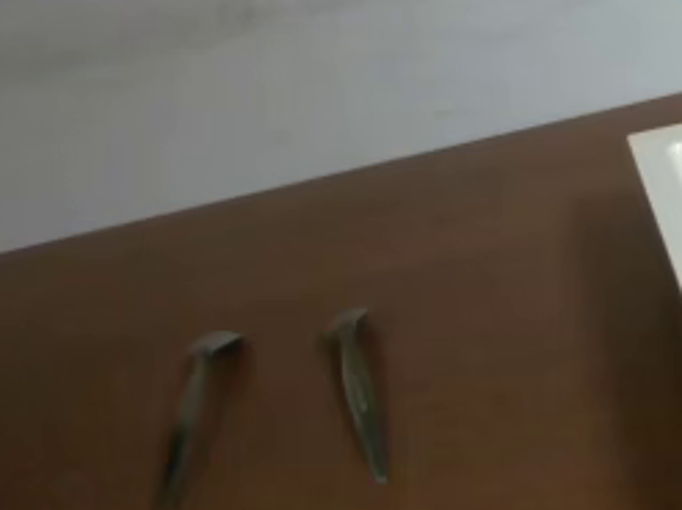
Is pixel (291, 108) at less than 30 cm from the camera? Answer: no
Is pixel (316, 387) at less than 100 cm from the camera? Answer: yes
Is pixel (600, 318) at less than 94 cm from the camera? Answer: yes
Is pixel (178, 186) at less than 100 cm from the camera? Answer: yes
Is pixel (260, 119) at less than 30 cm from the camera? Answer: no
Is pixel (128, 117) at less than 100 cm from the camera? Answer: yes
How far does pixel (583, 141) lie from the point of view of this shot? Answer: 56.1 cm
